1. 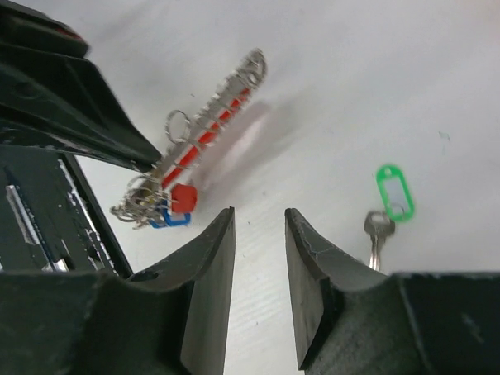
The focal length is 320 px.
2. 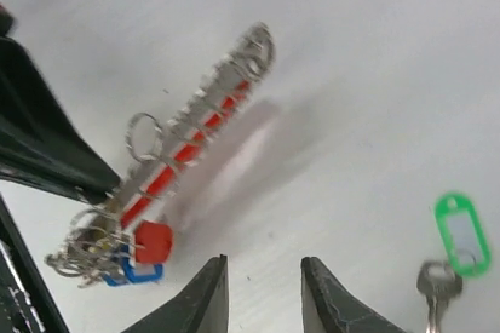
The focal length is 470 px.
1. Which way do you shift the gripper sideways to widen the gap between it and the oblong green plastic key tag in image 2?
left
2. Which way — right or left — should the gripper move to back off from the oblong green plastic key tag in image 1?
left
